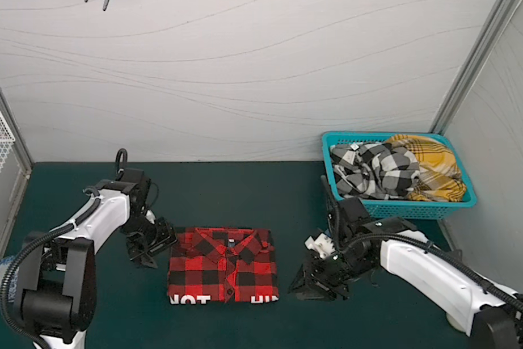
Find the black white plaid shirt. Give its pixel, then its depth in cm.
(397, 168), 106.5 cm
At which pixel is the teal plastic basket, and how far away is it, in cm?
(398, 175), 105.3 cm
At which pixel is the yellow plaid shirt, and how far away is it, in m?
(439, 177), 1.070 m
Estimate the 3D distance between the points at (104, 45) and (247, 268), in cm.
62.9
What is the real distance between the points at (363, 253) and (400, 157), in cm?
53.8
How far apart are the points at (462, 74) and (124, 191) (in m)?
0.902
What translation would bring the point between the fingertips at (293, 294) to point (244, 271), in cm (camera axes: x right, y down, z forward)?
-9.2, -2.8, 10.6
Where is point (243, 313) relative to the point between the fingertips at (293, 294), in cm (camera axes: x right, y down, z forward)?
-9.7, 6.4, 8.9
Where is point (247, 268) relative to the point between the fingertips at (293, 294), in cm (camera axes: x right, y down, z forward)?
-8.3, -3.2, 12.3
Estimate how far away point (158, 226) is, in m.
0.900
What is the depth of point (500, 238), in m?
0.923
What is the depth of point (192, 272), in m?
0.971
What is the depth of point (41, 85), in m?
1.075
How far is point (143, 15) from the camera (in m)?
0.922
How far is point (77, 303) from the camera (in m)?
0.542
